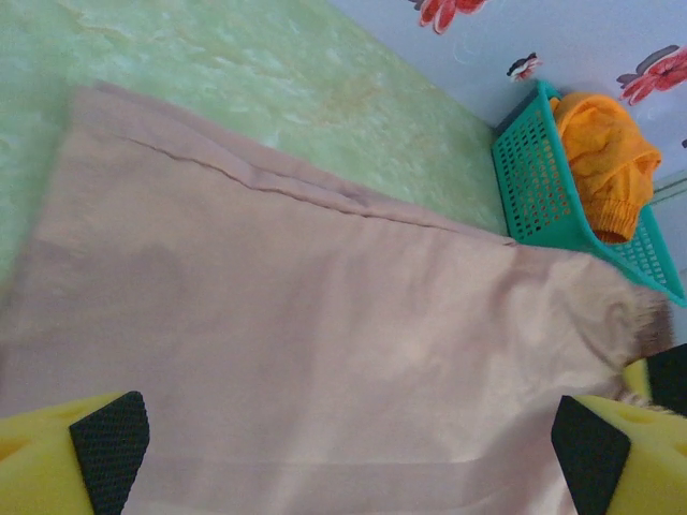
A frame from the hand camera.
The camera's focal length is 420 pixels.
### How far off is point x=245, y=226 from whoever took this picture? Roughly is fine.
about 0.30 m

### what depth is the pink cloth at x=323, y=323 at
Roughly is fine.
about 0.31 m

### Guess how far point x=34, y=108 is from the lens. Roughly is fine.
about 0.24 m

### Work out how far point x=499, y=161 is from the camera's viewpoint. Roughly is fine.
about 0.61 m

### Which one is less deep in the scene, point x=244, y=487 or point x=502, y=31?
point x=244, y=487

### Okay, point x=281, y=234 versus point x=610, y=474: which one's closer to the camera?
point x=610, y=474

